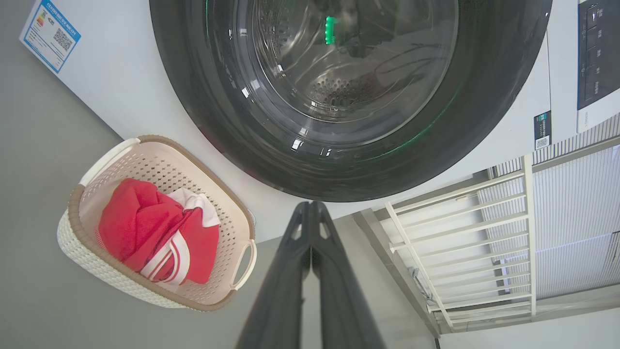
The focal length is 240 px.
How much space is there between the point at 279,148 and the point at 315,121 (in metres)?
0.081

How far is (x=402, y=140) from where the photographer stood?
1.252 feet

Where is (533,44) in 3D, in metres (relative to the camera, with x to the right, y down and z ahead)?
(0.253, -0.138, 0.251)

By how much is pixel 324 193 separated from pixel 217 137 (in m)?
0.210

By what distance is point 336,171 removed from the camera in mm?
415

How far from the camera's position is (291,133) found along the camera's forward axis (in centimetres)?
42.4

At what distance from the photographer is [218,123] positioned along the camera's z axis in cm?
40.3

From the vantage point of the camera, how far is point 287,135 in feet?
1.387

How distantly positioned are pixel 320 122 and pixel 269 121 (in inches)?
3.60

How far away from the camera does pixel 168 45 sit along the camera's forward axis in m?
0.350

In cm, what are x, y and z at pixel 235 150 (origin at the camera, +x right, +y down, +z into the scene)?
(-12.8, -3.1, 41.8)

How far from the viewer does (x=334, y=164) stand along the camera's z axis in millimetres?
417

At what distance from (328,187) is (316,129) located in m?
0.107

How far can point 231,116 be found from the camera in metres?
0.399
